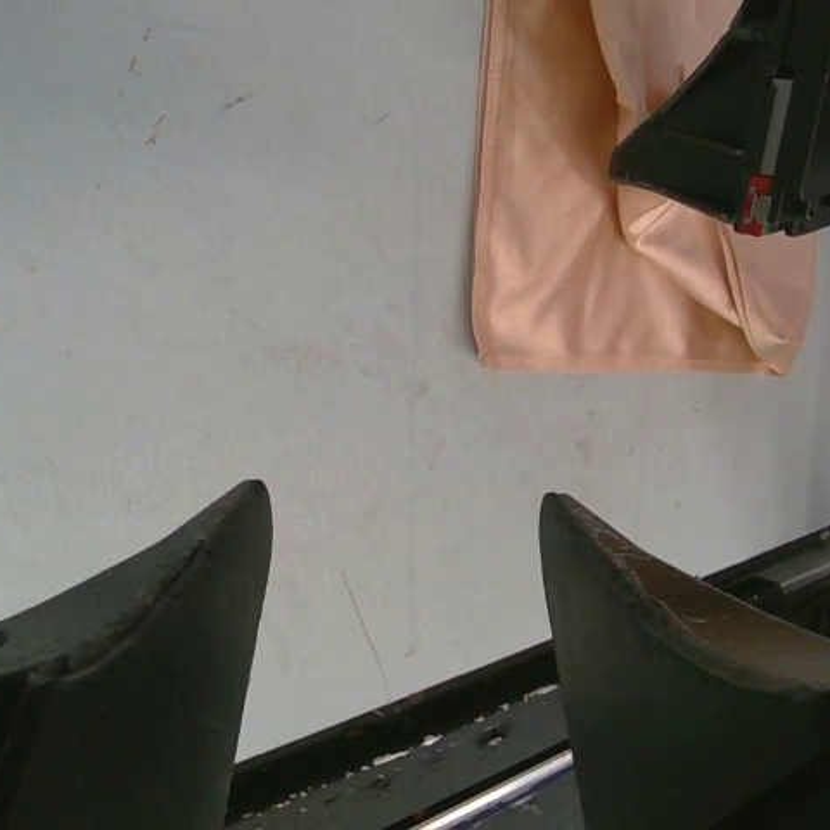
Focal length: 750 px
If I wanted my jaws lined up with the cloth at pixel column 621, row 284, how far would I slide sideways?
right: 11.3 centimeters
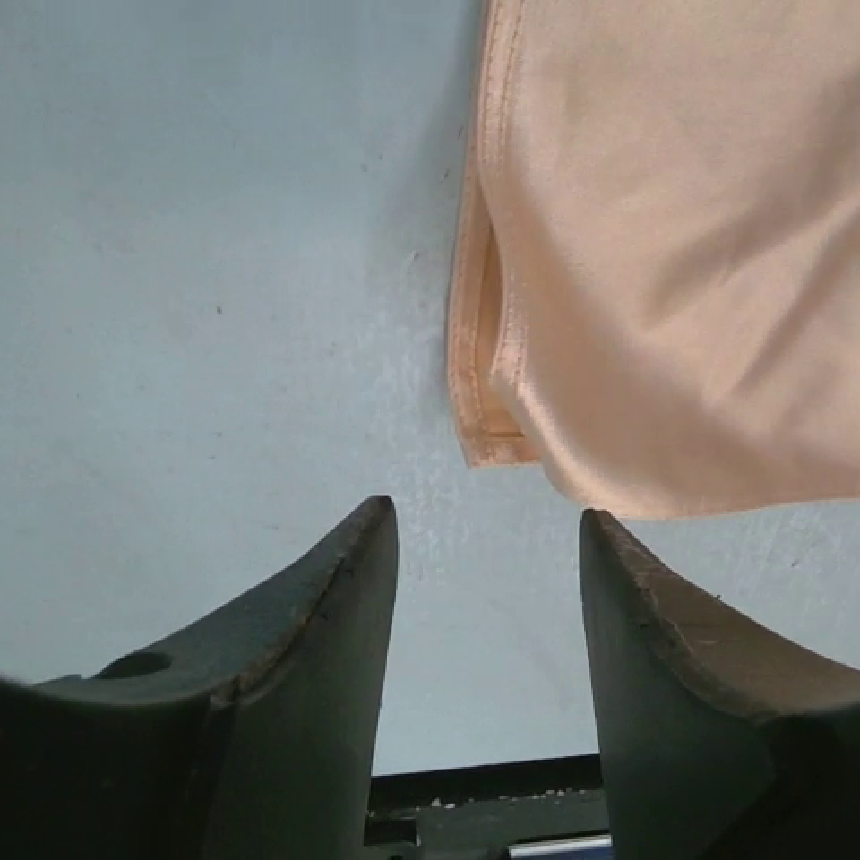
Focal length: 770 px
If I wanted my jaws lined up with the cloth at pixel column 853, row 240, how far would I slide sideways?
right: 9.6 centimeters
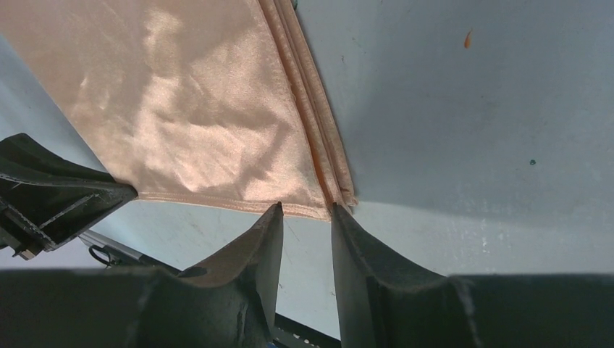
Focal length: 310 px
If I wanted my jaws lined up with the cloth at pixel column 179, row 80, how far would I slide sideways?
left: 6.9 centimeters
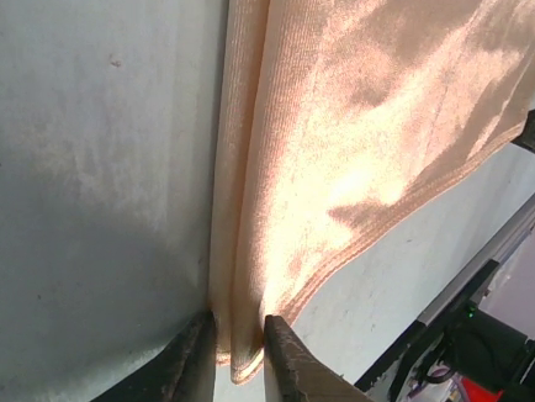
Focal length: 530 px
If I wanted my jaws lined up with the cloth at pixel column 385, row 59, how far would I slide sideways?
right: 4.4 centimeters
